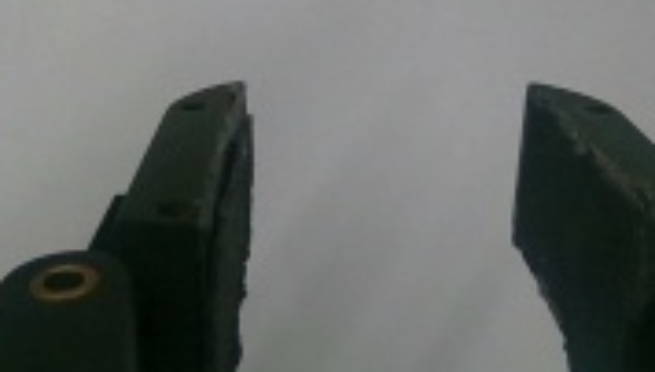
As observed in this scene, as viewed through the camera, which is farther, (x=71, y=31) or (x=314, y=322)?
(x=71, y=31)

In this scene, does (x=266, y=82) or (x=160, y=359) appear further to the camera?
(x=266, y=82)

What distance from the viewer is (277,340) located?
18.2 centimetres

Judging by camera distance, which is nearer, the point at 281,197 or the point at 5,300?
the point at 5,300

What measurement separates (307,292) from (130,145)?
5.8cm

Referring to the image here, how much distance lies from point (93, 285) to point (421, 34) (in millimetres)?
161

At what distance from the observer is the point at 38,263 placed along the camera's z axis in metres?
0.076

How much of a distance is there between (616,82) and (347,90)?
73mm

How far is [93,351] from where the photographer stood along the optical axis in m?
0.065

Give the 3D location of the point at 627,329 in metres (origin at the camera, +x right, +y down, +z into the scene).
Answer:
(0.028, 0.014, 0.078)

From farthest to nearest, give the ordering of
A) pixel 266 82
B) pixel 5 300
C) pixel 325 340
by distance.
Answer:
pixel 266 82 → pixel 325 340 → pixel 5 300

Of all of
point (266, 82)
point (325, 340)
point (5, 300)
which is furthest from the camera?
point (266, 82)

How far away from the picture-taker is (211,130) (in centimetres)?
9.3

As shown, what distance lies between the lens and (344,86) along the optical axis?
0.210 meters

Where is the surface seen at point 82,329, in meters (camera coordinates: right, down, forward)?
(-0.020, 0.012, 0.067)

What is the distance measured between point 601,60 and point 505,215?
0.056 meters

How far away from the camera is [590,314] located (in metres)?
0.087

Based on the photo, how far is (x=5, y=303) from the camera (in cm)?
7.0

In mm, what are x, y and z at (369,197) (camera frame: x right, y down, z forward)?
(10, 2, 197)

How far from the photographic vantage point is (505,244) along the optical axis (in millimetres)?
194

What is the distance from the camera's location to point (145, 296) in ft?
0.254
